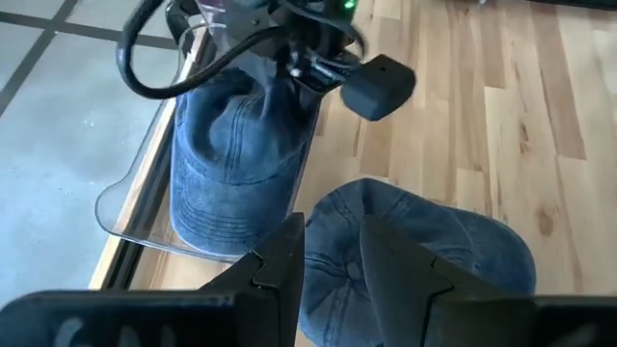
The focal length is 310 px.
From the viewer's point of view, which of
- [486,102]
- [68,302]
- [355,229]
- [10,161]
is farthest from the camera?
[10,161]

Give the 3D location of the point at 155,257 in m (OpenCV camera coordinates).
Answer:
(-0.180, 0.095, 0.361)

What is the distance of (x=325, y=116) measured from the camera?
44.2 cm

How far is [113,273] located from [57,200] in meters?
1.195

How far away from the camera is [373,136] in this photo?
1.414 feet

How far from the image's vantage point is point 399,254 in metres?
0.075

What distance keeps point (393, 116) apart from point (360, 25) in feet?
0.598

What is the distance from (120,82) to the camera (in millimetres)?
1461

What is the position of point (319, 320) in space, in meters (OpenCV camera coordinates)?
(0.007, 0.118, 0.256)

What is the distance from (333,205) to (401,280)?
0.250 meters

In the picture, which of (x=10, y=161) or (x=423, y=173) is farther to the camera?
(x=10, y=161)

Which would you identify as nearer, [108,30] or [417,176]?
[417,176]

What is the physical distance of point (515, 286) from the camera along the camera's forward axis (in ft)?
1.051

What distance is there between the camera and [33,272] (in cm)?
112.1

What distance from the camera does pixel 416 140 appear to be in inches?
16.94

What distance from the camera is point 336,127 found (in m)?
0.436

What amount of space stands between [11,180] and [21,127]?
0.846 ft
